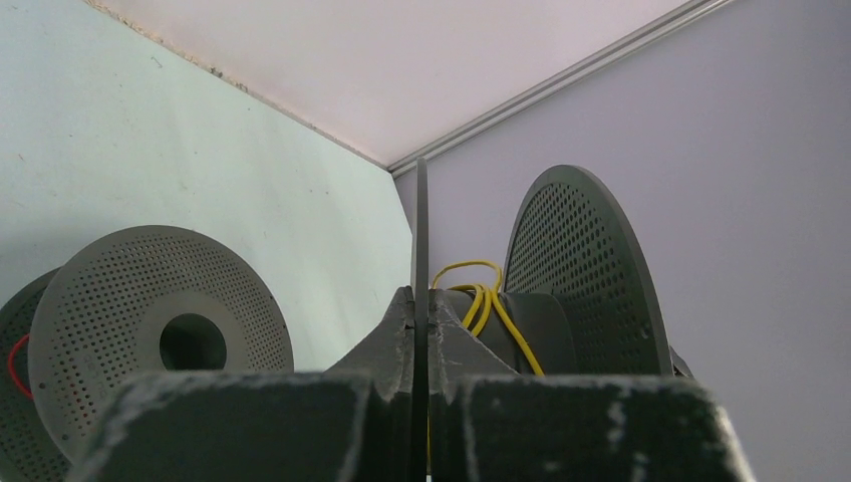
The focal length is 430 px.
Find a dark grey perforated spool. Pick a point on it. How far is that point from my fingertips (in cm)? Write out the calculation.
Where the fingertips would meet: at (424, 297), depth ~ 14.9 cm
Dark grey perforated spool: at (155, 273), depth ~ 31.1 cm
Forward = object depth - fingertip depth = 31.1 - 14.9 = 16.2 cm
Right of the fingertips ~ -19.7 cm
Down from the fingertips ~ 0.4 cm
Distance = sqrt(forward**2 + right**2 + down**2) = sqrt(16.2**2 + (-19.7)**2 + 0.4**2) = 25.5 cm
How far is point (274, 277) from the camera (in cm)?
52.3
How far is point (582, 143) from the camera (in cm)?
91.9
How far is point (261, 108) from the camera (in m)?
0.648
